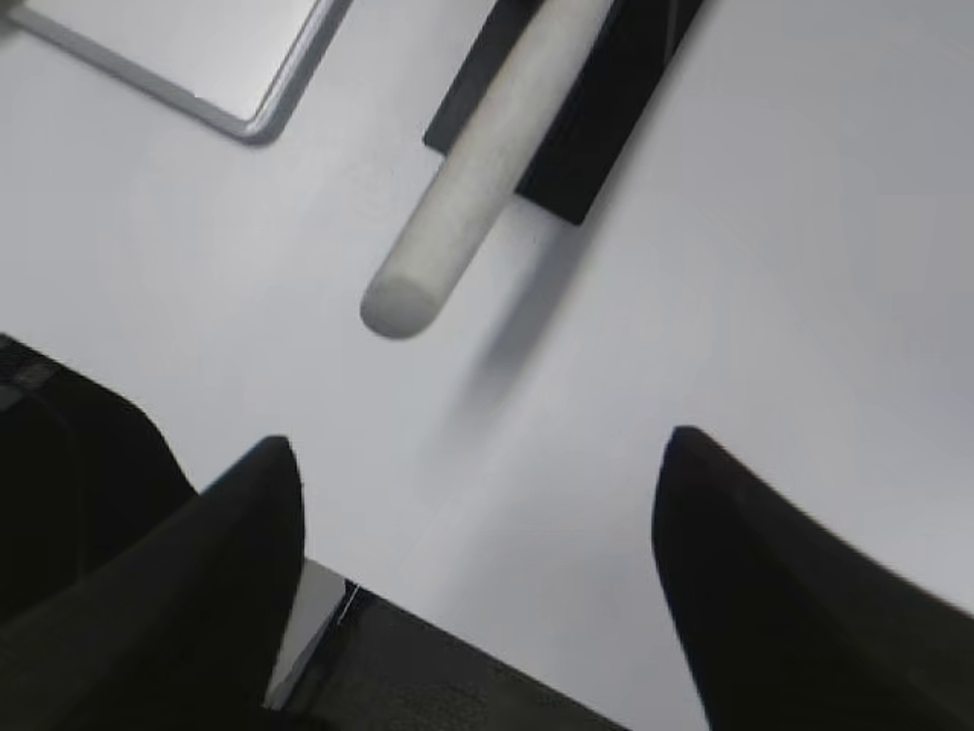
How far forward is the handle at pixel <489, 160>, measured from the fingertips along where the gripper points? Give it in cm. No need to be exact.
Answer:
8 cm
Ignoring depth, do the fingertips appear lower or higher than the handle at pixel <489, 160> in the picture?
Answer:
Lower
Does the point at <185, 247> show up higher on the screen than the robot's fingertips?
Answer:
Yes
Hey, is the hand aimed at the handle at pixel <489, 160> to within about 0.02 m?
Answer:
No
